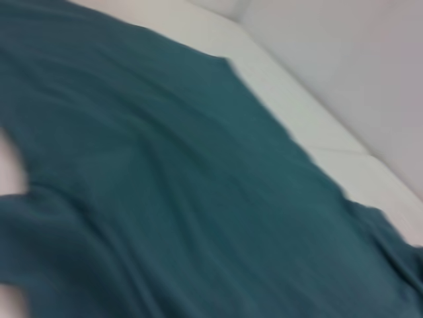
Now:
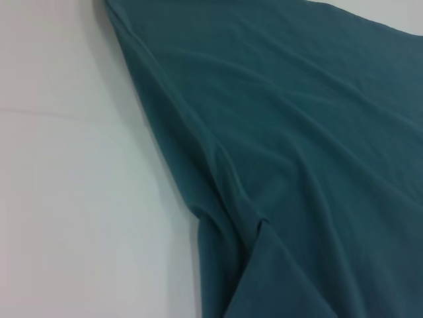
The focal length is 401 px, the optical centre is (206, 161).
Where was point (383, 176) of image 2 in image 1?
[199, 146]
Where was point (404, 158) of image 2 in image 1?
[212, 136]
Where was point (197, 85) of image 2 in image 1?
[67, 83]
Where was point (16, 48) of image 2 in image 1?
out of view
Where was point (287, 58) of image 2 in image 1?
[130, 68]
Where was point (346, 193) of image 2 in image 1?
[177, 155]
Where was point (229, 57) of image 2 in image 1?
[87, 65]
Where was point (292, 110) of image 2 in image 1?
[138, 103]
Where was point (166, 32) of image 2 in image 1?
[35, 42]
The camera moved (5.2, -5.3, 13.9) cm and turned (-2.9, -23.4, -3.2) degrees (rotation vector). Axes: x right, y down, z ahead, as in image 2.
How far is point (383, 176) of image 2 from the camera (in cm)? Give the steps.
Match in image 1: (199, 146)
Lens distortion: small
Without the rotation = (199, 146) rotated by (2.9, 23.4, 3.2) degrees = (373, 128)
Parallax in y = 128 − 176 = -48 px
Pixels from centre = 128 − 161 = -33 px
Depth = (focal length × move down − pixels from centre × move ahead) / parallax = (401 × (-5.3) − (-33) × 13.9) / (-48) = (-2125.3 − (-458.7)) / (-48) = -1666.6 / (-48) = 34.7 cm
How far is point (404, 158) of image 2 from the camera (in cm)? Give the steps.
Match in image 1: (212, 136)
Lens distortion: small
Without the rotation = (212, 136) rotated by (2.9, 23.4, 3.2) degrees = (389, 117)
Parallax in y = 117 − 158 = -41 px
Pixels from centre = 117 − 161 = -44 px
Depth = (focal length × move down − pixels from centre × move ahead) / parallax = (401 × (-5.3) − (-44) × 13.9) / (-41) = (-2125.3 − (-611.6)) / (-41) = -1513.7 / (-41) = 36.9 cm
